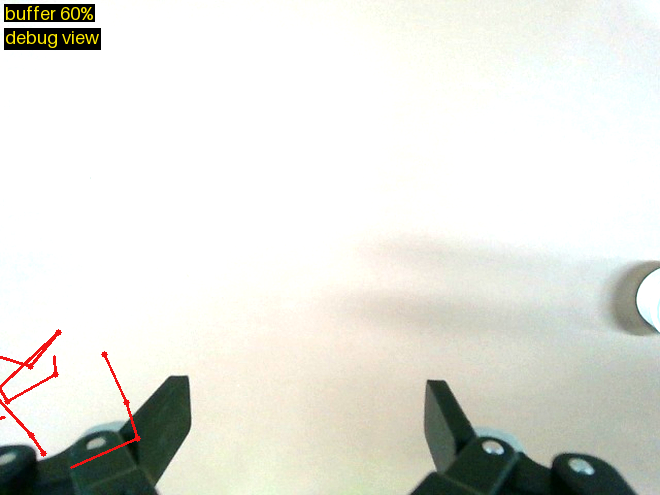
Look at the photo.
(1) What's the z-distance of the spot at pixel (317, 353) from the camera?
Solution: ~637 mm.
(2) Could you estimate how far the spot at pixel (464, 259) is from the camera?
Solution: ~614 mm.
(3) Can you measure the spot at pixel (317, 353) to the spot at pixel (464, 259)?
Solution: ~274 mm.
